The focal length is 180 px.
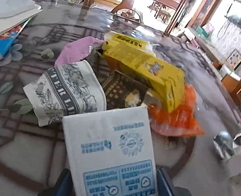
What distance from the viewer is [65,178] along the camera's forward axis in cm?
9.4

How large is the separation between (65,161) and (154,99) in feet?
0.43

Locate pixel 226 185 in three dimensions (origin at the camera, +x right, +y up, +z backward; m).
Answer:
(0.176, -0.135, -0.239)

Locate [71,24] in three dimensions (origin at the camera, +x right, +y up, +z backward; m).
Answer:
(-0.128, 0.202, -0.456)

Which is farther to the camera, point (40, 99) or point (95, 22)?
point (95, 22)

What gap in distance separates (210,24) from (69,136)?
14.079 feet

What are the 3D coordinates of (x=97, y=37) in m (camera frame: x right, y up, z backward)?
(-0.055, 0.154, -0.444)

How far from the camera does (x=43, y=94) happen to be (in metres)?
0.18

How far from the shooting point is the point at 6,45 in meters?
0.28

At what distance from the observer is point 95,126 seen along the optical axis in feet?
0.34

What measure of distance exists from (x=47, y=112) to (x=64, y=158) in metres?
0.05

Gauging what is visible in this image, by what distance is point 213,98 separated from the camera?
44.9cm

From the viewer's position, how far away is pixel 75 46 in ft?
0.99

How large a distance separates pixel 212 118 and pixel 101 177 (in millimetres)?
348

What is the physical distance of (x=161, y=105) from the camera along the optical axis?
240 millimetres

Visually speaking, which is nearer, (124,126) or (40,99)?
(124,126)

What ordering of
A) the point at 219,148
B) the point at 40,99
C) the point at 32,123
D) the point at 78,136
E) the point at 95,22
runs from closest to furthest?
the point at 78,136 → the point at 40,99 → the point at 32,123 → the point at 219,148 → the point at 95,22

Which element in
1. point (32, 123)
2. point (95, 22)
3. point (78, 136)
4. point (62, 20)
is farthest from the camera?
point (95, 22)

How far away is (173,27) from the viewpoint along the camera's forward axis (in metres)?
0.75

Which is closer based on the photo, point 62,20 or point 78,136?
point 78,136

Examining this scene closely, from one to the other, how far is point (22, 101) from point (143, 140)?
0.591ft

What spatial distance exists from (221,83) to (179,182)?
0.48m

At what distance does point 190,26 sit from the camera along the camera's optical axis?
4.08 metres
